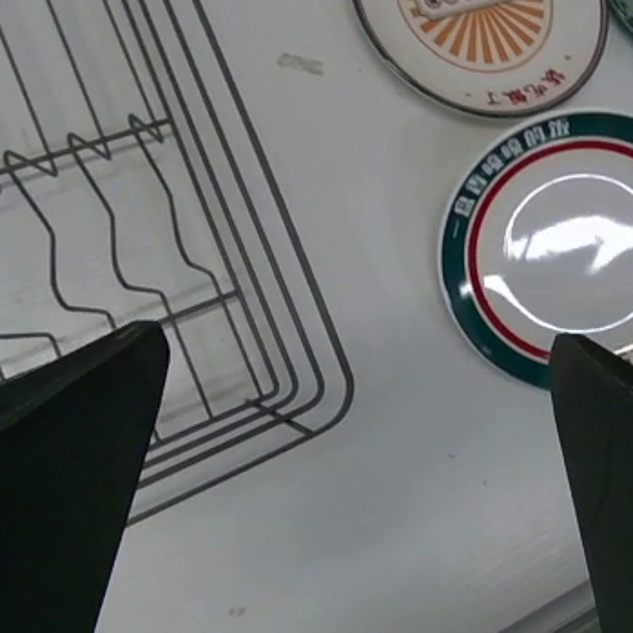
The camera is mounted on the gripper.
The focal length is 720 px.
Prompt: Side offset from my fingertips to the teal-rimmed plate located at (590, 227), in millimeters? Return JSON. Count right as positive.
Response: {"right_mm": 137}

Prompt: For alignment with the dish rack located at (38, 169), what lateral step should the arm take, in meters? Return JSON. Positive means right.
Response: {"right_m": -0.196}

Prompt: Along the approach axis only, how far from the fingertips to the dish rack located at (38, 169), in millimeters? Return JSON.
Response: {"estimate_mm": 219}

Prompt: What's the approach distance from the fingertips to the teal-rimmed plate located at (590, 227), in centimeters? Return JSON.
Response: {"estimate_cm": 22.7}

